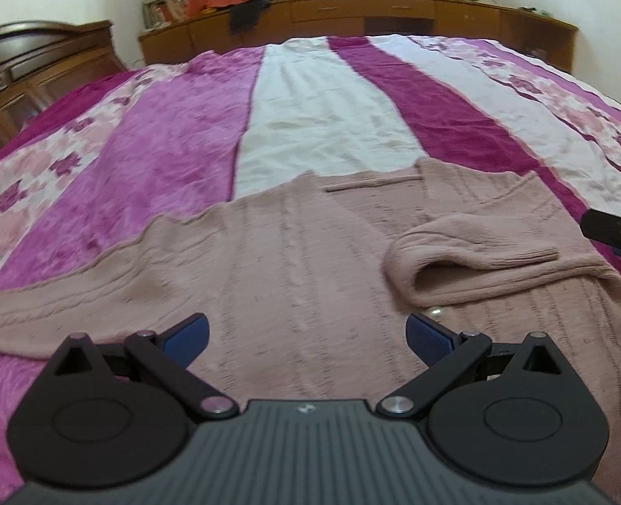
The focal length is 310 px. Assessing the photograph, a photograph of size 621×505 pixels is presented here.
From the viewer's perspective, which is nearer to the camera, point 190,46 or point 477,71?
point 477,71

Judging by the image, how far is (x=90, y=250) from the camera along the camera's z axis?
0.343 meters

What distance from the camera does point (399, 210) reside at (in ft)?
1.095

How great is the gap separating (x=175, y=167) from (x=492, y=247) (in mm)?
470

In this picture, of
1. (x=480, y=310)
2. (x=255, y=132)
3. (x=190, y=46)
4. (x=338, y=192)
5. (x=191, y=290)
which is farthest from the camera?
(x=190, y=46)

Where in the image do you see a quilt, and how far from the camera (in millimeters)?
(311,108), 561 millimeters

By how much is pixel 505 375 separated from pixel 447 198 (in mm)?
311

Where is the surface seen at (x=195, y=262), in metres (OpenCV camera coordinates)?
(-0.118, 0.011, 0.304)

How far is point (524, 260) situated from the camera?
0.234 metres

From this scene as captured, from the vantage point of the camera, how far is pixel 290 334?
225 millimetres

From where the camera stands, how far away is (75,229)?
0.375m

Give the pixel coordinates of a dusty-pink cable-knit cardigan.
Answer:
(295, 258)

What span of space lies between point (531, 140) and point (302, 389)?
1.731 feet

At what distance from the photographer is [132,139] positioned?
0.522 meters

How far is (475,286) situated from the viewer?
0.227 metres

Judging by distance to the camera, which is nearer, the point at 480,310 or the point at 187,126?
the point at 480,310

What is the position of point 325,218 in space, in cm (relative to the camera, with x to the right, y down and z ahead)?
(1.6, -3.7, 33.2)

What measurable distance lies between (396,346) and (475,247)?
4.96 inches

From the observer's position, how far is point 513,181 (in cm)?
34.1
